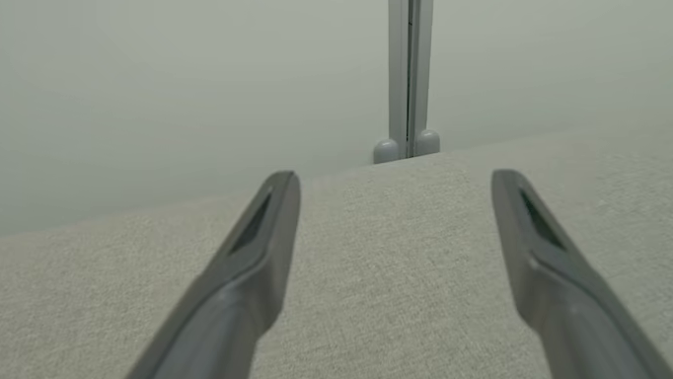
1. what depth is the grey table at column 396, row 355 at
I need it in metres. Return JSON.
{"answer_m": 0.245}
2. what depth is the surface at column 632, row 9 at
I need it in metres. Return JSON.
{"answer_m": 0.719}
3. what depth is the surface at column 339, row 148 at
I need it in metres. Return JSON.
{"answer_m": 0.724}
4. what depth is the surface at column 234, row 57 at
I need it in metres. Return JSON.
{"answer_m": 0.622}
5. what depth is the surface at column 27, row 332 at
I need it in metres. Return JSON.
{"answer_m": 0.294}
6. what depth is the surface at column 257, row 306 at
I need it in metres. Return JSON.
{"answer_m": 0.080}
